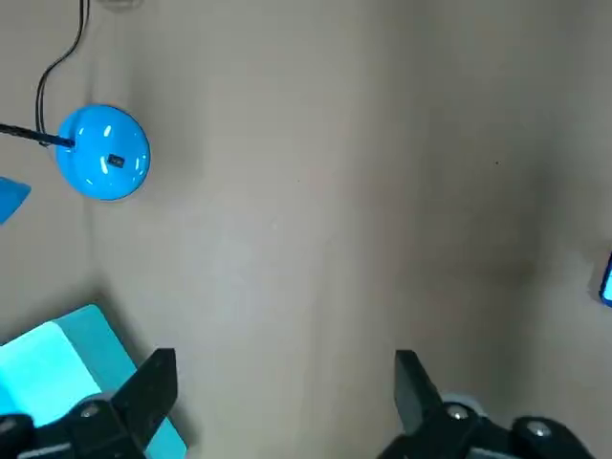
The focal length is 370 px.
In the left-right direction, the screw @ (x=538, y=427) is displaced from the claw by 2.6 in to the right.
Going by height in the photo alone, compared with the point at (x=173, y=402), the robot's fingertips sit higher.
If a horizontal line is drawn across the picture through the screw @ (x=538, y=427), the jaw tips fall above it.
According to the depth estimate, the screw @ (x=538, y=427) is 3.5 in from the camera.
